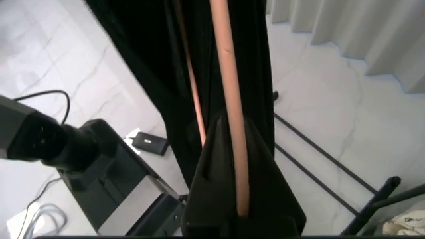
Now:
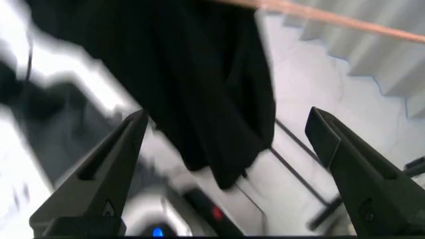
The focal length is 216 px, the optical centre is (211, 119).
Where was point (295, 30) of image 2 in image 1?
[305, 35]
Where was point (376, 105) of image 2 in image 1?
[399, 105]
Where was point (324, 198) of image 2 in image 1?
[353, 208]
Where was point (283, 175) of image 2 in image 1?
[307, 186]
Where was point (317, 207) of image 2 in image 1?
[349, 217]
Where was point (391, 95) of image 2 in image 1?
[415, 93]
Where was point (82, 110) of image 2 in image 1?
[113, 151]
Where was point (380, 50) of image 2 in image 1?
[398, 47]
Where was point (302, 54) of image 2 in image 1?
[315, 59]
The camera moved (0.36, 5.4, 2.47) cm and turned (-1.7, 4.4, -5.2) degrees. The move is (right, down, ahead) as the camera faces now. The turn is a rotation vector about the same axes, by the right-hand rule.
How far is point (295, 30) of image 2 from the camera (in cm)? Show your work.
Same point in image 1: (305, 35)
Lens distortion: small
Without the rotation = (305, 35) rotated by (1.7, -4.4, 5.2) degrees = (294, 38)
Shift in y = 38 − 30 = 8 px, too small to triangulate
Depth ≈ 155.9 cm
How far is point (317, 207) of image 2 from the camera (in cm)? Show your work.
Same point in image 1: (349, 217)
Lens distortion: small
Without the rotation = (349, 217) rotated by (1.7, -4.4, 5.2) degrees = (317, 216)
Shift in y = 216 − 207 = 9 px, too small to triangulate
Depth ≈ 98.4 cm
